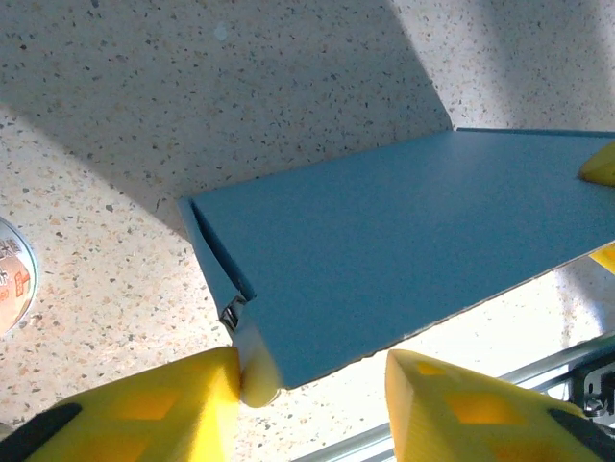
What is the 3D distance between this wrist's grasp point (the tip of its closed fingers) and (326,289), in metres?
0.020

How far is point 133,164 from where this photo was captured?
204 mm

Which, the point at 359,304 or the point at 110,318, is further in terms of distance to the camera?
the point at 110,318

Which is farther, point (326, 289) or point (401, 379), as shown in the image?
point (326, 289)

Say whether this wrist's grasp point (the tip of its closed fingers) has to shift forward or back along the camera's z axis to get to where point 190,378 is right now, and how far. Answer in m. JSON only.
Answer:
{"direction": "back", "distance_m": 0.021}

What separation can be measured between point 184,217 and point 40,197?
78 millimetres

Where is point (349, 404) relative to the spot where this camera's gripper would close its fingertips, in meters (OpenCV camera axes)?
(0.029, 0.093, 0.179)

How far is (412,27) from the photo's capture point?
0.256 m

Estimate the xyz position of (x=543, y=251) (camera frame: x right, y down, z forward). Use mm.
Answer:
(66, 6, 104)

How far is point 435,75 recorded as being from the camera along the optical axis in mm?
267

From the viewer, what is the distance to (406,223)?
12.9 cm

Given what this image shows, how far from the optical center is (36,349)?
0.648 ft

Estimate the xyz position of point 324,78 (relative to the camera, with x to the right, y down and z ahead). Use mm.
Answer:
(11, -97, 238)

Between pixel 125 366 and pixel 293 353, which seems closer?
pixel 293 353

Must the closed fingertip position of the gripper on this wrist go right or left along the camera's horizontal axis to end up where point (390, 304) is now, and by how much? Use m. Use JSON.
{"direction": "right", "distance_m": 0.019}

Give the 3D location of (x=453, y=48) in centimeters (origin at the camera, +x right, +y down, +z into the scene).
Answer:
(10.6, -13.2, 27.0)

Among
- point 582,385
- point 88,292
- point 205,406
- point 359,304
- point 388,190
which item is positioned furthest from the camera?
point 582,385

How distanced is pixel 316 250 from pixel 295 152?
0.130 metres

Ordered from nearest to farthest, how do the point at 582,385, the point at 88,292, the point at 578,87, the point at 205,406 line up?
the point at 205,406 → the point at 88,292 → the point at 578,87 → the point at 582,385

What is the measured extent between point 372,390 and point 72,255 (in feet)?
0.717

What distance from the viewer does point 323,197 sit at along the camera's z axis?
0.170 meters

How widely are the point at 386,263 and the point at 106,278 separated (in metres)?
0.167

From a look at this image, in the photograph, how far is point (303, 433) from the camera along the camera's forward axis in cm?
26.1

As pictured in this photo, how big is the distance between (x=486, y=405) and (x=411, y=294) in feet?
0.101

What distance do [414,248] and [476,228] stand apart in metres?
0.023

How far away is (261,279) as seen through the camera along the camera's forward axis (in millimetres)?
107

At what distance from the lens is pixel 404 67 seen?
25.7 cm
